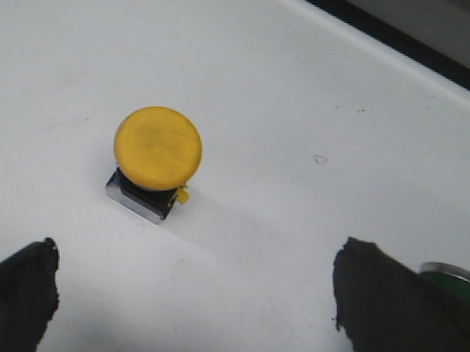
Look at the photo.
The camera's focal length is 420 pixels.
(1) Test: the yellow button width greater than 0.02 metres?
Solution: yes
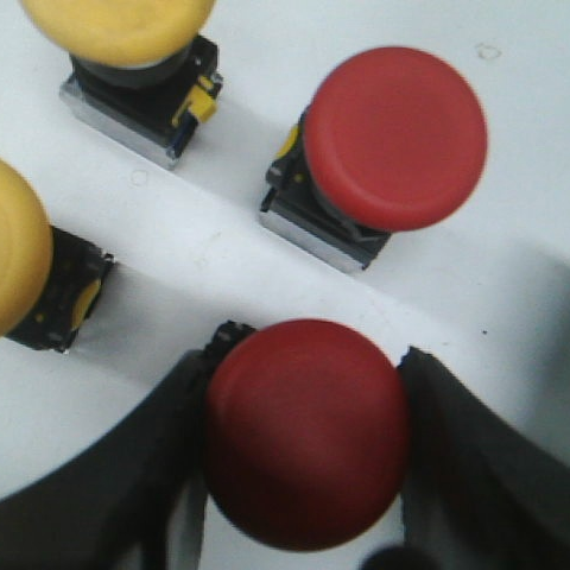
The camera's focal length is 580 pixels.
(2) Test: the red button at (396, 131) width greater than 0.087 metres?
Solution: no
